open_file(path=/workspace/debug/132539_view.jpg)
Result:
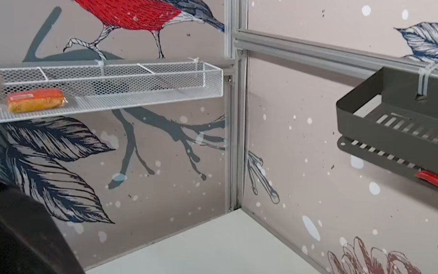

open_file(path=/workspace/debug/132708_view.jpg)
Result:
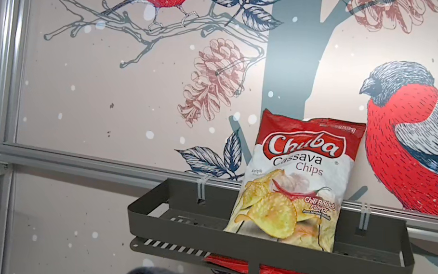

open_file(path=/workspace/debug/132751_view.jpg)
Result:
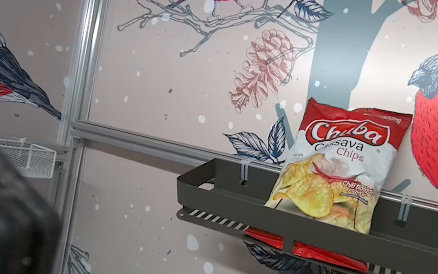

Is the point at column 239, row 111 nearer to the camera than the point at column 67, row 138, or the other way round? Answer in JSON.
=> {"value": "point at column 239, row 111"}
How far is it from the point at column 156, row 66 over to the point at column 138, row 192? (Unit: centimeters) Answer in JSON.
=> {"value_cm": 27.0}
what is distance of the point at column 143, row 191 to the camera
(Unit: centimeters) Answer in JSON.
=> {"value_cm": 77.5}
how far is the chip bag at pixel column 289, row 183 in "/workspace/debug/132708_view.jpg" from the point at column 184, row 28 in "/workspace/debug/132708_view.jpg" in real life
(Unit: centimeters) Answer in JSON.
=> {"value_cm": 37.3}
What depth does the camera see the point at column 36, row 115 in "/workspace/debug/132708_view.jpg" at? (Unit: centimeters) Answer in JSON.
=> {"value_cm": 77.5}
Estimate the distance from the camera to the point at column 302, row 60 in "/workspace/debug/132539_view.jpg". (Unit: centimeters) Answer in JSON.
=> {"value_cm": 59.8}
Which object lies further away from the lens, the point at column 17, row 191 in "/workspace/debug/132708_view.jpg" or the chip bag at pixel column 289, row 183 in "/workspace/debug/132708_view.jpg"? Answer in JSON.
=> {"value": "point at column 17, row 191 in \"/workspace/debug/132708_view.jpg\""}
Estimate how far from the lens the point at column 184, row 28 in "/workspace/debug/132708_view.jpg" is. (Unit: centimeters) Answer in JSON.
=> {"value_cm": 67.7}
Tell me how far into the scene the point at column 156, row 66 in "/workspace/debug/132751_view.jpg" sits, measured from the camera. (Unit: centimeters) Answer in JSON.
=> {"value_cm": 78.8}
